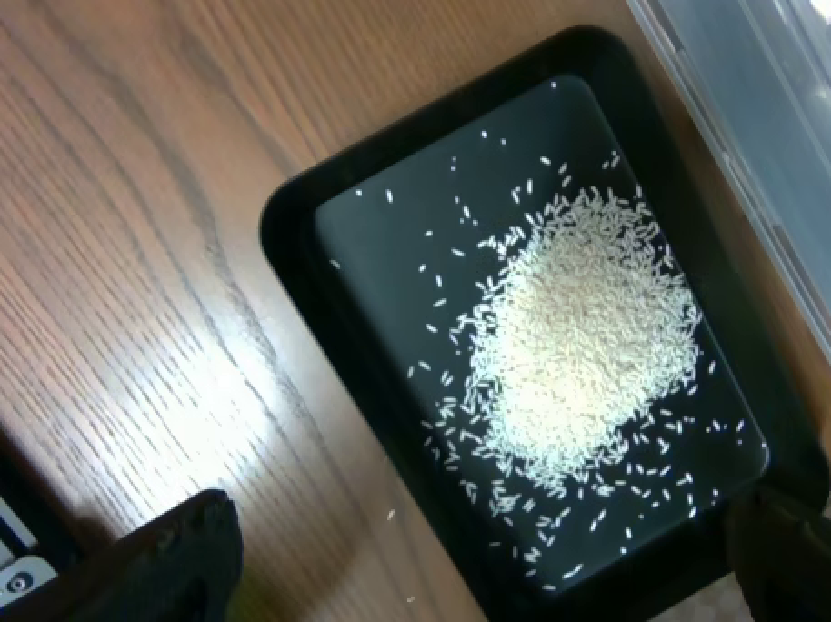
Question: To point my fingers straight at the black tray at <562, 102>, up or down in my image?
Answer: Up

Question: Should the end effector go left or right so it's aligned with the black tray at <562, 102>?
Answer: Right

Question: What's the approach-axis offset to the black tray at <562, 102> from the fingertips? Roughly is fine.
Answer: 245 millimeters

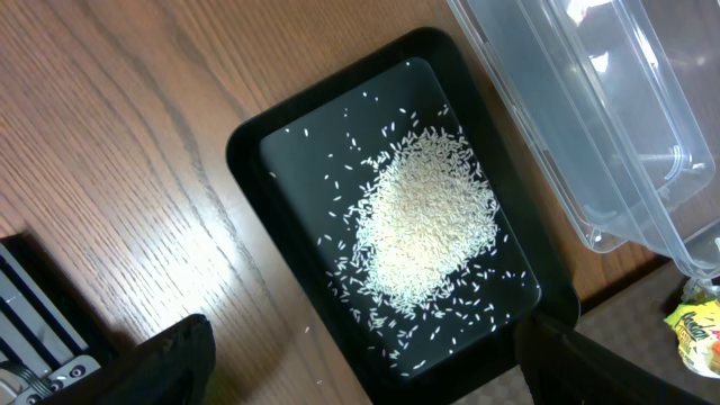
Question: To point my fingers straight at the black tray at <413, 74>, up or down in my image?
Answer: Up

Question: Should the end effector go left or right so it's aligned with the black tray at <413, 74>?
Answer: Right

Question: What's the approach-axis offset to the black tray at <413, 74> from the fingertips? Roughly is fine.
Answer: 245 millimeters

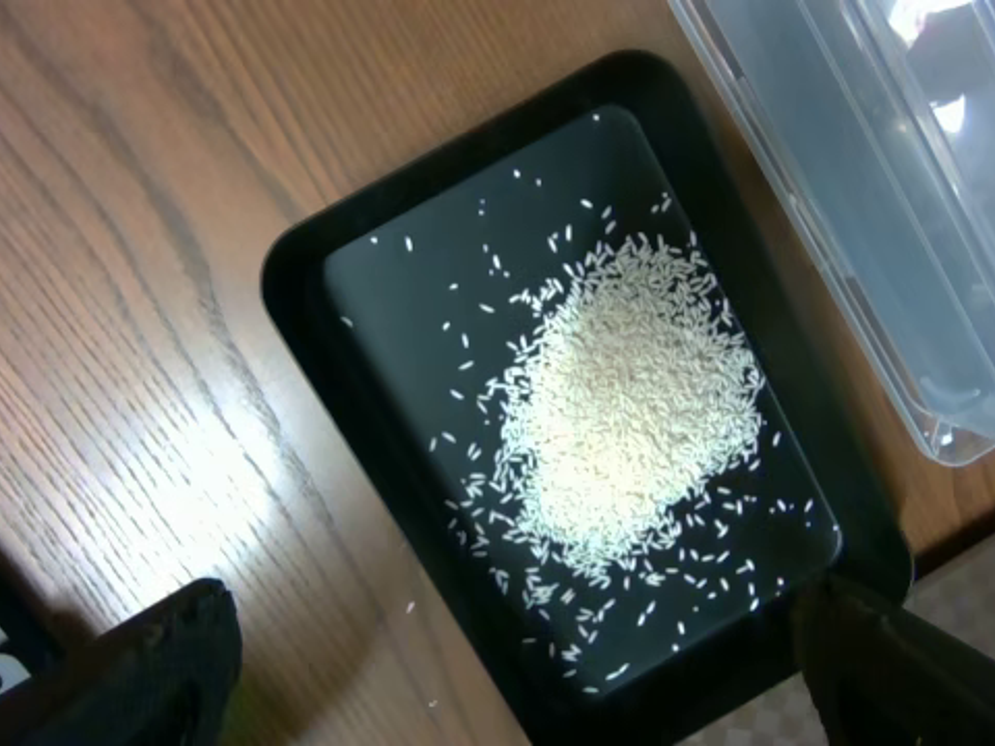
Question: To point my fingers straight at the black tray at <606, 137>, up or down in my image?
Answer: Up

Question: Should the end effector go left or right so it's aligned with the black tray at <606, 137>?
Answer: Right

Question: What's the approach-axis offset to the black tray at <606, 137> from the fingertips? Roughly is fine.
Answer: 245 millimeters

